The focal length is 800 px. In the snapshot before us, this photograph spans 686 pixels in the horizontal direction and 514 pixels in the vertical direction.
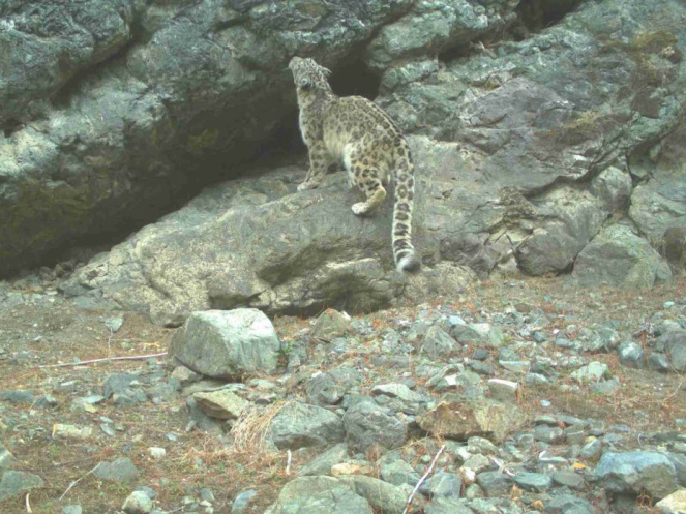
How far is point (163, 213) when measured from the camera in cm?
1030

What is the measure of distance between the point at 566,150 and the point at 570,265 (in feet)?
4.85

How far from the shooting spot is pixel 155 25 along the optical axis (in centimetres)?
907

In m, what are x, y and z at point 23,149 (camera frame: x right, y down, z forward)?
(-3.37, -1.13, 8.43)

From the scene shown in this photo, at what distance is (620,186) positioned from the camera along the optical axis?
1006 cm

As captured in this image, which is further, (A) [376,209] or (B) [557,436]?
(A) [376,209]

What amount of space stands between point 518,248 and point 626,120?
2.37 meters

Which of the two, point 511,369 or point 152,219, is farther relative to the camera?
point 152,219

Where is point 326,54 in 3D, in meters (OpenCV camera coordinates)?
(-0.20, -2.51, 9.90)

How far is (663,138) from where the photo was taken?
1047 centimetres

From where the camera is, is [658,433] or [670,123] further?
[670,123]

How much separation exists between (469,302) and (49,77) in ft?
16.3

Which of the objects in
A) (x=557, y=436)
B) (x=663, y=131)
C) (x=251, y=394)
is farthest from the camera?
(x=663, y=131)

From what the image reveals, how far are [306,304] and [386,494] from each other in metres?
4.16

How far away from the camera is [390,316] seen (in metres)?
7.99

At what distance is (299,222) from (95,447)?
3.86m

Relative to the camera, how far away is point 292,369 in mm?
6729

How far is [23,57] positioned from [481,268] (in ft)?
17.9

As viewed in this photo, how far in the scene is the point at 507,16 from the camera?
11037 millimetres

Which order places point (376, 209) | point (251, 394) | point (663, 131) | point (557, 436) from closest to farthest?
point (557, 436) → point (251, 394) → point (376, 209) → point (663, 131)

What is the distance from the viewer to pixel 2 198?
331 inches

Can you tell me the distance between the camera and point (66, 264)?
9546mm

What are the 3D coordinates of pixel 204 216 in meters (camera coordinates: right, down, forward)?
(-1.68, -0.49, 9.71)
